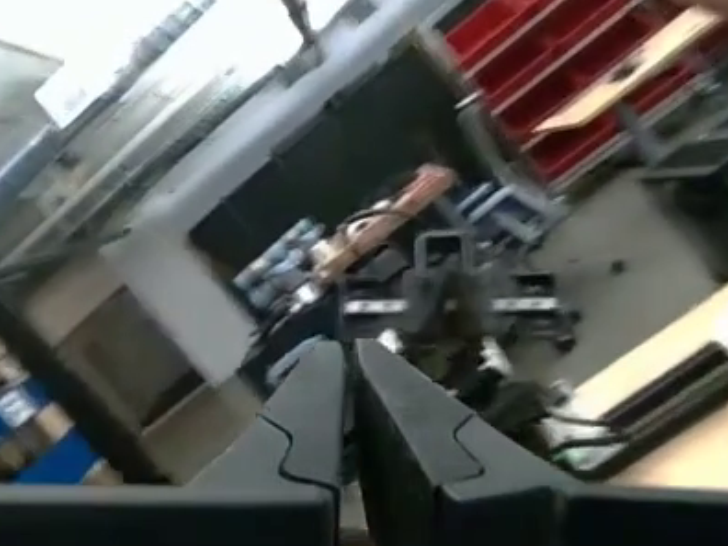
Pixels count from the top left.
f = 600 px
Pixel <225, 32> — depth? Answer in a sentence. Answer: Relative to the camera, pixel <225, 32> sits at a depth of 14.1 feet.
I'd like the distance from the camera to pixel <136, 94>. Answer in a sentence. Answer: The estimated depth of pixel <136, 94> from the camera is 14.4 feet.
From the camera, how far is pixel <239, 111>? Answer in a sentence. Answer: Pixel <239, 111> has a depth from the camera of 15.7 feet.
Which one's further back, pixel <135, 416> or pixel <649, 57>? Answer in a sentence. Answer: Of pixel <135, 416> and pixel <649, 57>, the more remote from the camera is pixel <135, 416>.
What distance separates pixel <324, 45> from the camera? Answer in a sentence. Answer: From the viewpoint of this photo, pixel <324, 45> is 15.6 feet away.
Say the depth of pixel <214, 432>. Answer in a sentence. Answer: Pixel <214, 432> appears at a camera distance of 15.5 feet.
